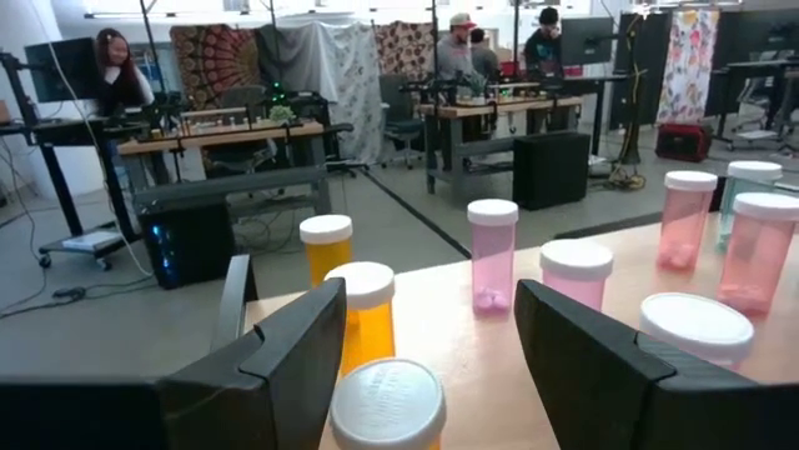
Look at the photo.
is it lined up with the orange medicine bottle at (367, 276) within 4cm or not
Answer in JSON.
=> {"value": true}
How far ahead of your fingertips is the white-capped pink bottle at (492, 213), counting only the way the gripper faces? Report lengths in cm. Round it. Answer in JSON.
=> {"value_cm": 10}
tool tip to the white cap at (387, 405), distance please
Report lengths in cm. Round it. Answer in JSON.
=> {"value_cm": 3}
how much to nudge the hand left or right for the white-capped pink bottle at (492, 213)
Report lengths in cm. Round it. Answer in JSON. Positive means left.
=> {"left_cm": -4}
How much does the wrist need to advance for the fingertips to be even with the orange medicine bottle at (367, 276)? Report lengths in cm. Round it. Answer in JSON.
=> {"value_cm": 4}
